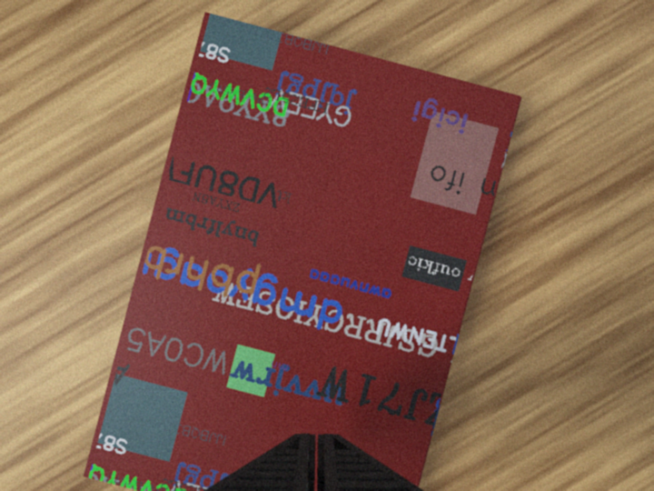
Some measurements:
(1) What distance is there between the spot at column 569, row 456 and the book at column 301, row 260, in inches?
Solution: 5.7
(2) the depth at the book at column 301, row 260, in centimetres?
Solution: 19.7
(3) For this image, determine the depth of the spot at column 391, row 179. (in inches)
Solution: 7.8
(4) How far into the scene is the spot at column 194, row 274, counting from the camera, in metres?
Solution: 0.197
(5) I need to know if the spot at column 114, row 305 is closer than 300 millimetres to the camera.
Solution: Yes.
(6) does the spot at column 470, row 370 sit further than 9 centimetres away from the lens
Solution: Yes.
